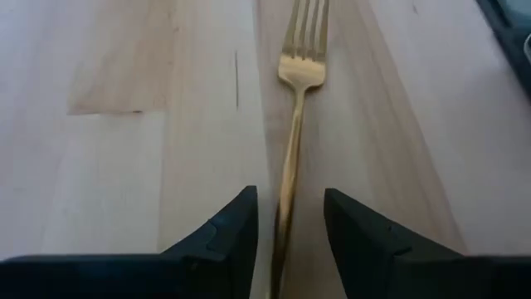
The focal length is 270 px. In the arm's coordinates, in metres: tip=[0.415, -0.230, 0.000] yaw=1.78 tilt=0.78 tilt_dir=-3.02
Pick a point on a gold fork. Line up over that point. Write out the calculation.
Gold fork: at (303, 66)
Where the gripper would land: (291, 200)
Error right in the image ≈ 0.007 m
Error up in the image ≈ 0.068 m
Image right, in the arm's axes = (cos(yaw), sin(yaw)) = (cos(1.78), sin(1.78)) = (-0.208, 0.978)
Image up, in the arm's axes = (-sin(yaw), cos(yaw)) = (-0.978, -0.208)
Move = error right * image right + error up * image up = 0.007 * (-0.208, 0.978) + 0.068 * (-0.978, -0.208) = (-0.068, -0.007) m
New position = tip + move = (0.415, -0.230) + (-0.068, -0.007) = (0.347, -0.237) m
Length of the move = sqrt((-0.068)^2 + (-0.007)^2) = 0.068 m
Lined up before moving (within 0.02 m)? 0.068 >= 0.02, so no
